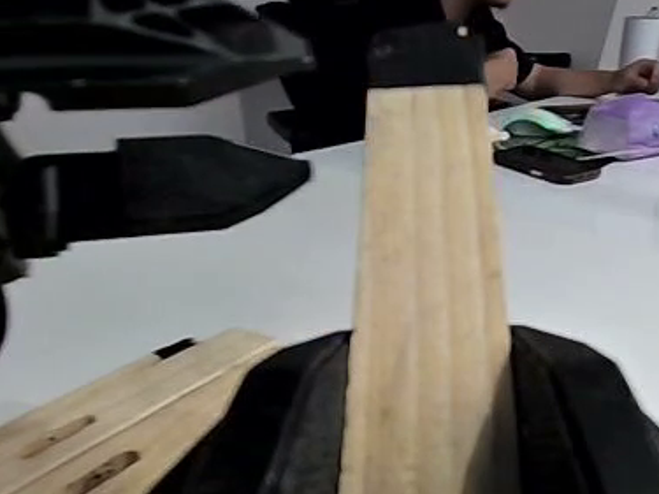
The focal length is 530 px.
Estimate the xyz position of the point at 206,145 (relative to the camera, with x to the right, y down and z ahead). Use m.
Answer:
(-0.039, -0.032, 0.188)

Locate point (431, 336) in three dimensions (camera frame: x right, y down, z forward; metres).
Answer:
(0.018, 0.016, 0.091)

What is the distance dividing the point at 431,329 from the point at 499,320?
12mm

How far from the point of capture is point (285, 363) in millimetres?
79

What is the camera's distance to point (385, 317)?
0.311 ft

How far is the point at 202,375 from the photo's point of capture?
0.942 ft

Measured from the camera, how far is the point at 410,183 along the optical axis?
0.115m

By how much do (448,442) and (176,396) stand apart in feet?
0.728

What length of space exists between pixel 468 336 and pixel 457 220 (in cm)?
2.7

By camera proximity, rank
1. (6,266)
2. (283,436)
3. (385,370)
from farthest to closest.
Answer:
(6,266), (385,370), (283,436)

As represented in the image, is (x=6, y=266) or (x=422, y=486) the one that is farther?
(x=6, y=266)

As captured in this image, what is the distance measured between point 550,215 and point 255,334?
0.371m

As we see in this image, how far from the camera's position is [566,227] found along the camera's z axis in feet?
1.690

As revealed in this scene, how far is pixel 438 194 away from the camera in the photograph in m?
0.112

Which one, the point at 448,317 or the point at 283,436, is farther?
the point at 448,317

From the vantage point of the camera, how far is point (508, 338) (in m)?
0.089

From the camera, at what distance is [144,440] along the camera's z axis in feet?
0.803

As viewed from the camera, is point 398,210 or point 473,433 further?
point 398,210

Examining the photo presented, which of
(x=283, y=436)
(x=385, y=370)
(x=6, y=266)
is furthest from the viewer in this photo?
(x=6, y=266)

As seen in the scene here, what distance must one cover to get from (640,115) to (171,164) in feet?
2.450

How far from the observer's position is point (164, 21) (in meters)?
0.122

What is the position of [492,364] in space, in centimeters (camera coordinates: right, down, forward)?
(2.7, 2.0, 8.6)

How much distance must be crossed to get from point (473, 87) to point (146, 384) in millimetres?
231
